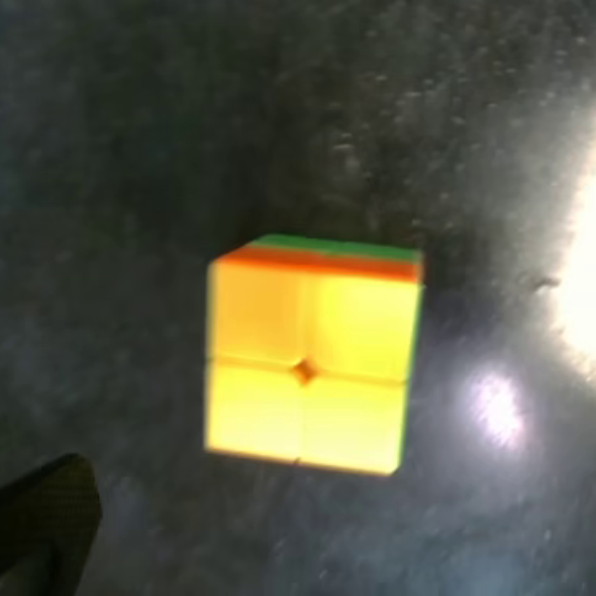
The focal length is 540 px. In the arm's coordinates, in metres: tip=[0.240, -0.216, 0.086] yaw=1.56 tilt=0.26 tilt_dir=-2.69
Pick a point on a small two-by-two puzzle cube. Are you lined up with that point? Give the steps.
Small two-by-two puzzle cube: at (312, 355)
Spot straight below the gripper: (378, 384)
Offset right in the image ≈ -0.017 m
Offset up in the image ≈ 0.007 m
Image right, in the arm's axes = (cos(yaw), sin(yaw)) = (cos(1.56), sin(1.56)) = (0.011, 1.000)
Image up, in the arm's axes = (-sin(yaw), cos(yaw)) = (-1.000, 0.011)
Move = offset right × image right + offset up × image up = -0.017 × (0.011, 1.000) + 0.007 × (-1.000, 0.011) = (-0.007, -0.017) m
New position = tip + move = (0.240, -0.216) + (-0.007, -0.017) = (0.233, -0.233) m
Length of the move = √((-0.007)² + (-0.017)²) = 0.018 m
Lined up (within 0.02 m)? 0.018 < 0.02, so yes
